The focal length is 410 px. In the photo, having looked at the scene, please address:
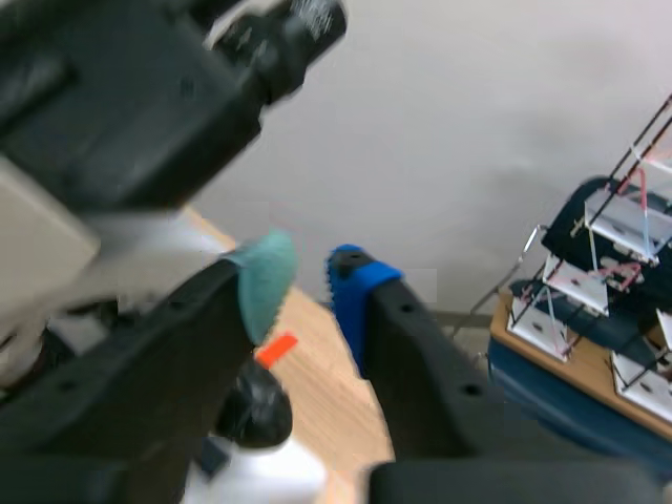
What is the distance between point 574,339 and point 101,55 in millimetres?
1223

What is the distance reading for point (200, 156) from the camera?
14.2 centimetres

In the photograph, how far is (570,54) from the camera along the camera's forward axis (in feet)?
3.433

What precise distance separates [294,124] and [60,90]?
985mm

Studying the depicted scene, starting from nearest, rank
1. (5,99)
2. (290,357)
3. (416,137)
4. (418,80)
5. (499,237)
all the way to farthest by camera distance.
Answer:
(5,99) < (290,357) < (418,80) < (416,137) < (499,237)

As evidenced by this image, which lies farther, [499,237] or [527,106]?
[499,237]

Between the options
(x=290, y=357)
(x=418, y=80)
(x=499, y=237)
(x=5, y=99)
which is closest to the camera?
(x=5, y=99)

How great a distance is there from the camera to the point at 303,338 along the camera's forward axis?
1.640ft

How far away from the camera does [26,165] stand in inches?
4.75

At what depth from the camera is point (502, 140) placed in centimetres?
117.7

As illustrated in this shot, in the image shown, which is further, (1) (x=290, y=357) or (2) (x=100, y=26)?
(1) (x=290, y=357)

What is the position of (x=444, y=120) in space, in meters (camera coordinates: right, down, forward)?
(0.278, -0.354, 1.118)

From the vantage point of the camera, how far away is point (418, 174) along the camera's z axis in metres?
1.216

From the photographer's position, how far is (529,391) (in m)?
0.961

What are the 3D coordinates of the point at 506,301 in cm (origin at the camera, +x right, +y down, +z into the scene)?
(46.2, 14.7, 115.5)

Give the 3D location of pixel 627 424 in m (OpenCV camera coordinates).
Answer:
(0.676, 0.416, 0.962)

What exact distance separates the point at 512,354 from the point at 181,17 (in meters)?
1.086

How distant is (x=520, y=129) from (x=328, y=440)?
41.74 inches

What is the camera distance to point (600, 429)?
927 millimetres

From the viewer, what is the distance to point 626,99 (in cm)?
114.1

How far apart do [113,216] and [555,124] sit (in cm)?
128.4

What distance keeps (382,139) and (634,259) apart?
0.737 metres

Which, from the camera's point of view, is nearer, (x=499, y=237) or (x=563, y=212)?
(x=563, y=212)
